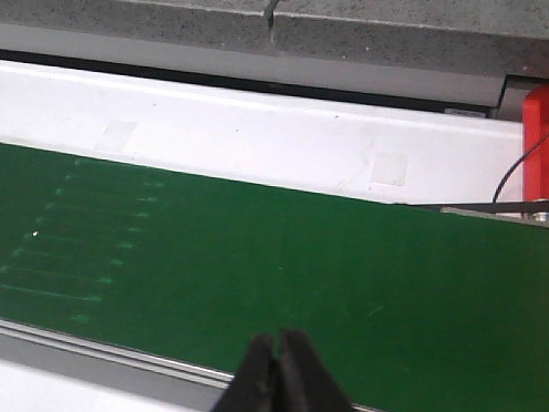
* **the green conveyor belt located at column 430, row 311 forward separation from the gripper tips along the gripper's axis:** 19 centimeters.
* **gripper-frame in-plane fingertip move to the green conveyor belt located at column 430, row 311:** Right 9 centimeters, down 9 centimeters.
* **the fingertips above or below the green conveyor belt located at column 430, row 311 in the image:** Below.
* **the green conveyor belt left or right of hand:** Right.
